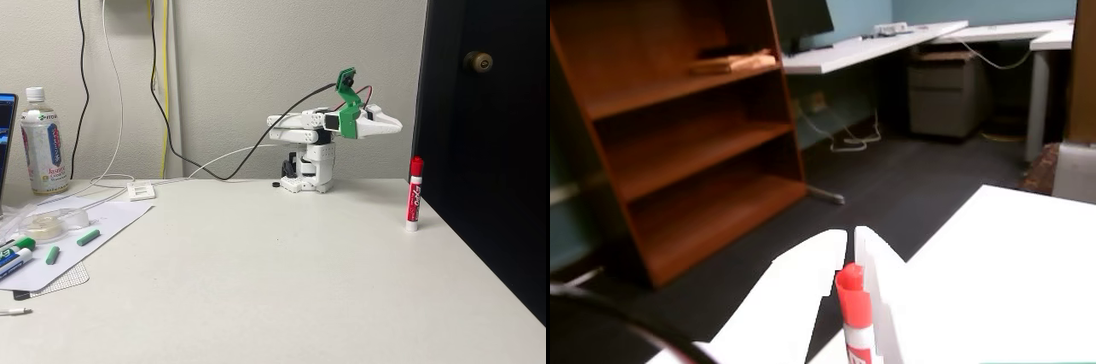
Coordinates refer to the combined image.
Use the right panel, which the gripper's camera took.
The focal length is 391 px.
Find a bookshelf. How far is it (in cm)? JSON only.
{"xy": [675, 110], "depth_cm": 159.7}
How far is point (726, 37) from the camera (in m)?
1.707
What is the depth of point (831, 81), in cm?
228.1
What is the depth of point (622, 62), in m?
1.417
